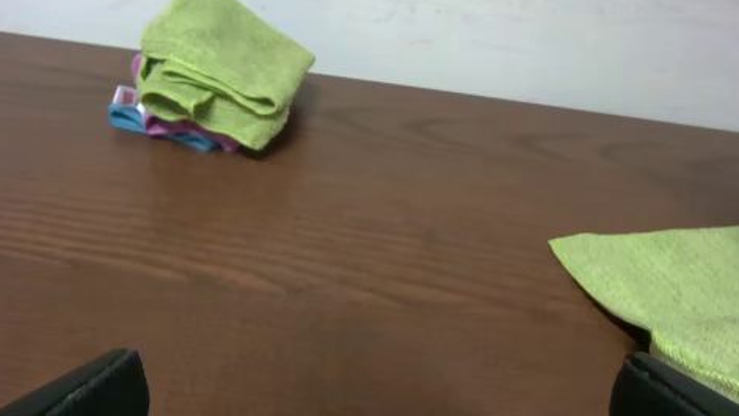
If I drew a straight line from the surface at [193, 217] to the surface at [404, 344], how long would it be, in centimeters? 17.9 centimeters.
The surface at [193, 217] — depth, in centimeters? 37.1 centimeters.
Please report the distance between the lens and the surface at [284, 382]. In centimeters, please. 27.4 centimeters.
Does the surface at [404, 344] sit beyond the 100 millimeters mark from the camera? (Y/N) Y.
